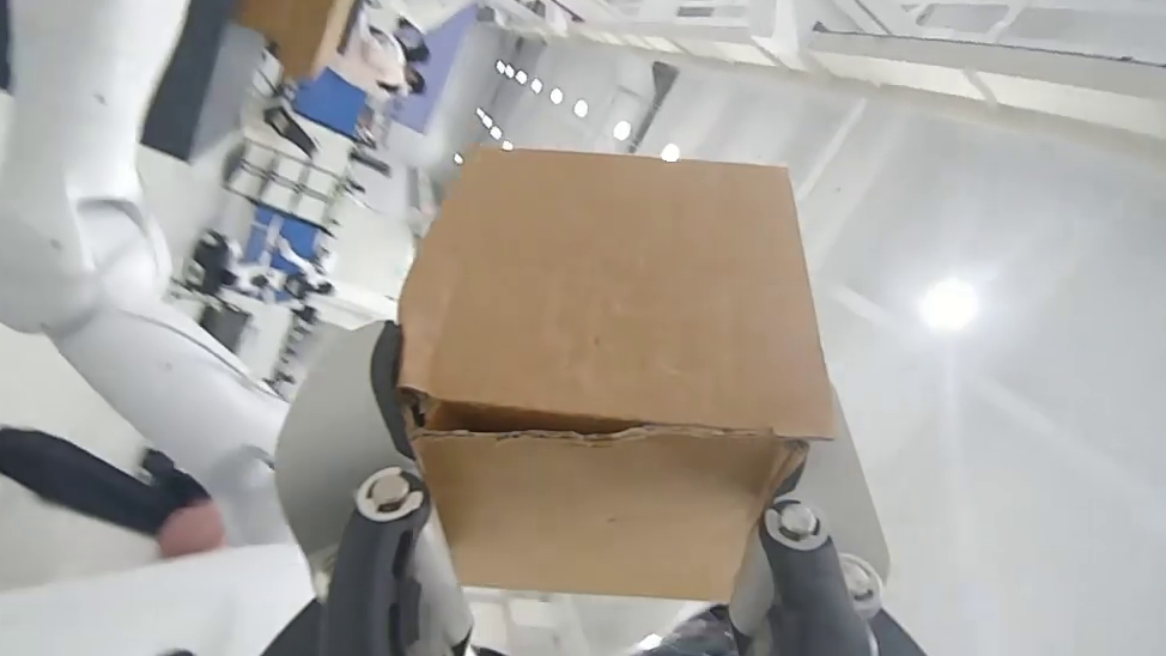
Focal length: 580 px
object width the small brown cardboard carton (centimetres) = 7.2
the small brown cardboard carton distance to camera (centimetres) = 9.6
